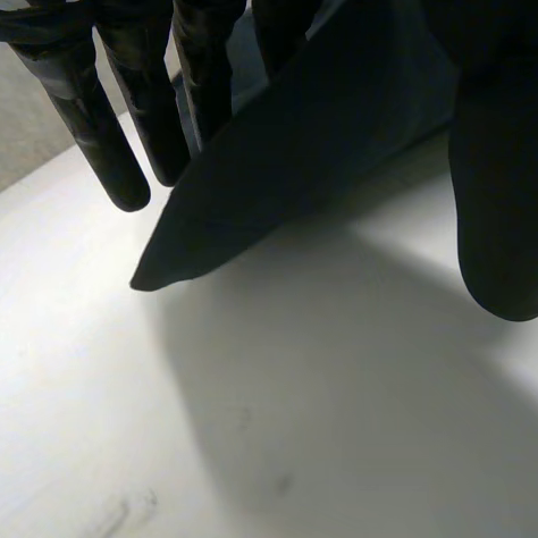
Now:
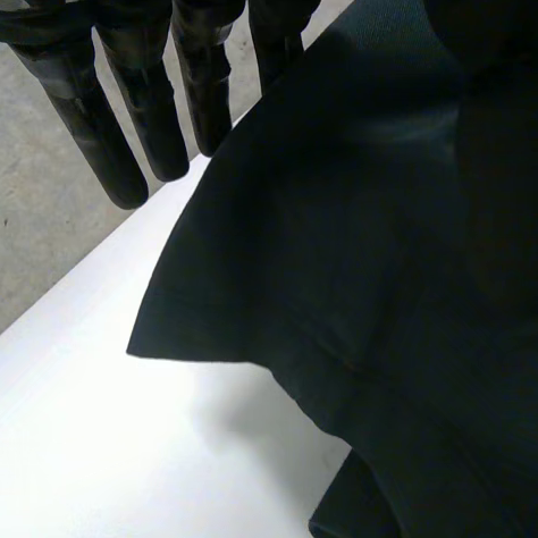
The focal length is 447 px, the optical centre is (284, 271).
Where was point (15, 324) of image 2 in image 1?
[72, 148]
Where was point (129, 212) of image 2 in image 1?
hidden
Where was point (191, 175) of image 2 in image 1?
hidden
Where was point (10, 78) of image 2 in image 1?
out of view
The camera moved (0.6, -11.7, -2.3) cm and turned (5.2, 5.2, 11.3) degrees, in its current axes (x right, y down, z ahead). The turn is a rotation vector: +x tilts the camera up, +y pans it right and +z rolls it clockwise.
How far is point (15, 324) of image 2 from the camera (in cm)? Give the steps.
Match in image 1: (72, 148)
Lens distortion: small
Without the rotation = (72, 148) rotated by (-5.2, -5.2, -11.3) degrees = (7, 234)
Parallax in y = 234 - 324 = -90 px
Pixels from centre = 234 - 271 = -37 px
Depth = (focal length * move down - pixels from centre * move ahead) / parallax = (447 * (-11.7) - (-37) * (-2.3)) / (-90) = (-5229.9 - 85.1) / (-90) = -5315 / (-90) = 59.1 cm
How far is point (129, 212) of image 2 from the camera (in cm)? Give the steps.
Match in image 1: hidden, so can't triangulate
Depth by eye ≈ 63.9 cm
